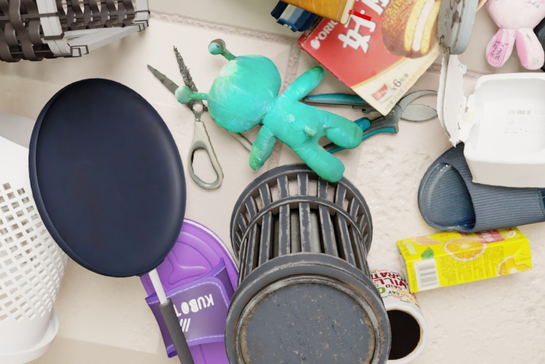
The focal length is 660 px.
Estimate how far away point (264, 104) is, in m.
0.64
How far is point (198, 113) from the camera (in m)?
0.72
